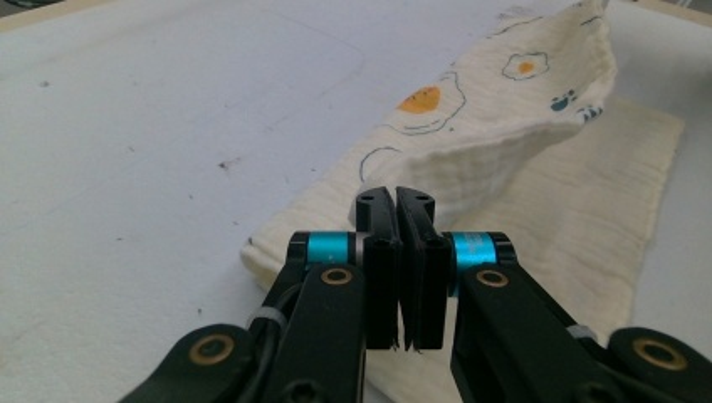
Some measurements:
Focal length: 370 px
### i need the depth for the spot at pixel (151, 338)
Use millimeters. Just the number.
147

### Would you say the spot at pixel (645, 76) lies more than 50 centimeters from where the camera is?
No

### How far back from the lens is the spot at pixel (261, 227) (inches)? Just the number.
7.1

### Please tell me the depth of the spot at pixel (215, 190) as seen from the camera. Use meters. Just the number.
0.200

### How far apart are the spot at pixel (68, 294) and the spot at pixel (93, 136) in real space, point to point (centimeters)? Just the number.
10.9

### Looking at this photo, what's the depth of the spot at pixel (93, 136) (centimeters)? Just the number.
22.1

